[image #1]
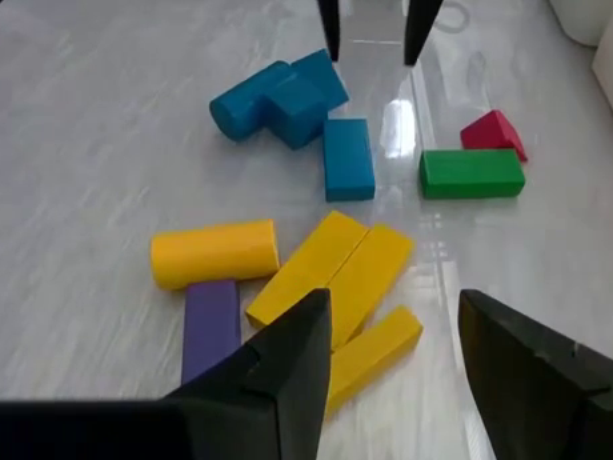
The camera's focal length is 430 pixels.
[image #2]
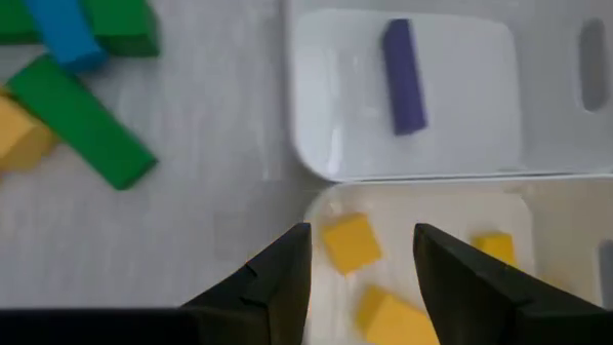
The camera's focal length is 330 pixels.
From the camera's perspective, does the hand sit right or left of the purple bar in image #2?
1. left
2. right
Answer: 1.
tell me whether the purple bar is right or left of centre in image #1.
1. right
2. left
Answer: 2.
